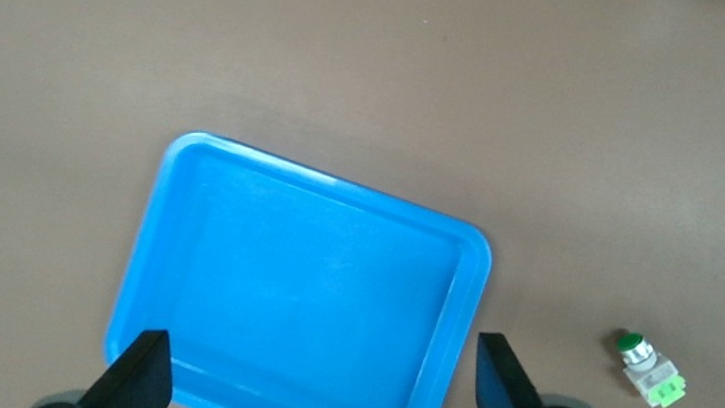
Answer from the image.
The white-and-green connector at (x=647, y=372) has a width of 4.0 cm.
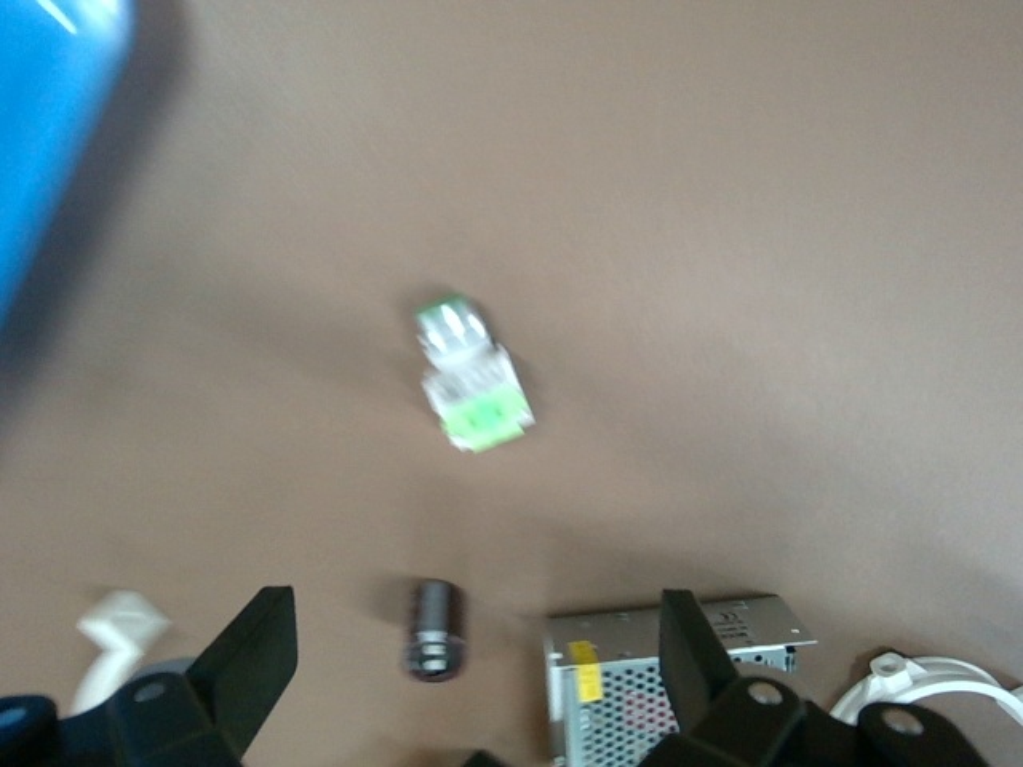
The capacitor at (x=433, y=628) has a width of 2.6 cm.
